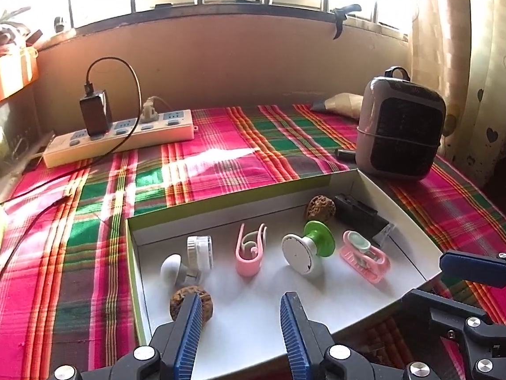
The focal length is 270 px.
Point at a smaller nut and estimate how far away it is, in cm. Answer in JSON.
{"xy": [322, 208], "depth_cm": 23.5}
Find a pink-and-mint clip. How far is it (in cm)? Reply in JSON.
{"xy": [371, 262], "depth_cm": 19.9}
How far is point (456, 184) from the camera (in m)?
0.331
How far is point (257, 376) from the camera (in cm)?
15.2
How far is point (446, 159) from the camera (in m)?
0.393
